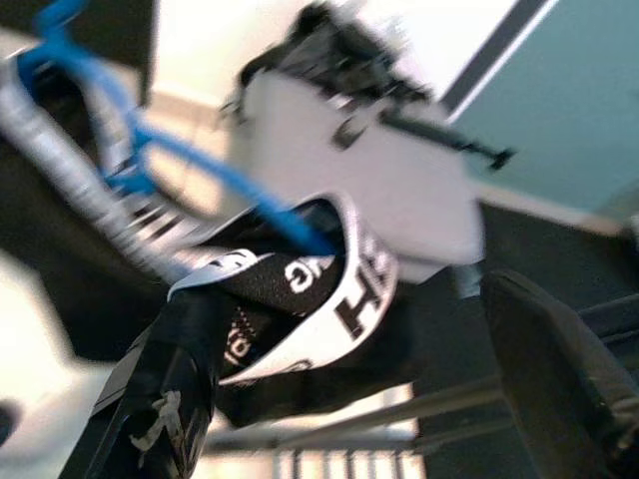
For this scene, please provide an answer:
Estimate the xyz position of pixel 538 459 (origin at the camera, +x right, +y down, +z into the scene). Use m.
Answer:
(0.042, 0.043, 0.077)

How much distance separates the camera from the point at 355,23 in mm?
883

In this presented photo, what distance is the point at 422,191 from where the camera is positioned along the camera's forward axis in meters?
0.87

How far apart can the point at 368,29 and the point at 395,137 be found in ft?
0.79

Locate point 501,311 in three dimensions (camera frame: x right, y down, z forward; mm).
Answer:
(42, 18, 93)

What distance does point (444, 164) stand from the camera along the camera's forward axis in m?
0.95

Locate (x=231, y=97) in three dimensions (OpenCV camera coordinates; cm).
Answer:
(-23.4, -36.6, 108.4)

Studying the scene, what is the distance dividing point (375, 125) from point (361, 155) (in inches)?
4.43

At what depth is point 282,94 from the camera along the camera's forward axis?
880 millimetres

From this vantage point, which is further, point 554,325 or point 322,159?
point 322,159

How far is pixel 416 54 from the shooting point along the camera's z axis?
3.222 feet

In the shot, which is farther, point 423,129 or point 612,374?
point 423,129

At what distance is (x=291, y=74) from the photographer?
0.89 metres

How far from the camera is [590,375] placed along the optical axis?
66mm

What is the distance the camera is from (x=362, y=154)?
86.3cm

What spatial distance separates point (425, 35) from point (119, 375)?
1.05 m

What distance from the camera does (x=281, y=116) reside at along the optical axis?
2.765ft

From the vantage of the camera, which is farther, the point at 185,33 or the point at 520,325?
the point at 185,33

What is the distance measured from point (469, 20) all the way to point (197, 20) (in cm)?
62.4

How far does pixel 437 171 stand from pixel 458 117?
0.31 metres

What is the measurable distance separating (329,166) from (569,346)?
75.7 cm
